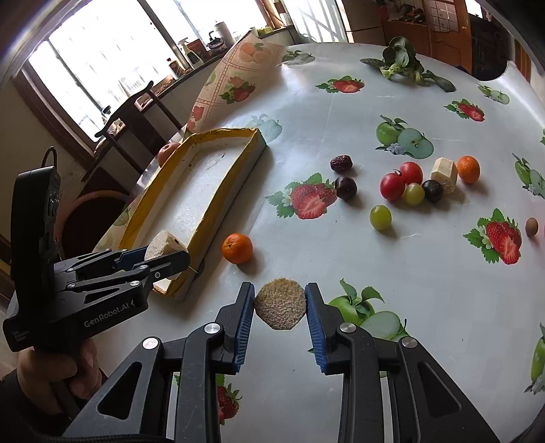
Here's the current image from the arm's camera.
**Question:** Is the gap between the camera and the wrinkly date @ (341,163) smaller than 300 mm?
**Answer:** yep

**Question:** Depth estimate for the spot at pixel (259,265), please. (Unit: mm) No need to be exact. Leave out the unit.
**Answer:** 237

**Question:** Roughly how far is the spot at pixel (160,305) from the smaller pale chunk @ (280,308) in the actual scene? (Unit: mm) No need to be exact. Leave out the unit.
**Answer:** 235

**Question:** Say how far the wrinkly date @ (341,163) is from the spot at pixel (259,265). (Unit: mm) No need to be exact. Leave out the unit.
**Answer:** 164

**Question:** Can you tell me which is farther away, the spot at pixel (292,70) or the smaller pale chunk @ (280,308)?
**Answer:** spot at pixel (292,70)

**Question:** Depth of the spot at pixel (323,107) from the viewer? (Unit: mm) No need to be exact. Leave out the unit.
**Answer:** 318

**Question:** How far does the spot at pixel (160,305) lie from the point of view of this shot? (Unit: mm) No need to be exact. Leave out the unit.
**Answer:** 255

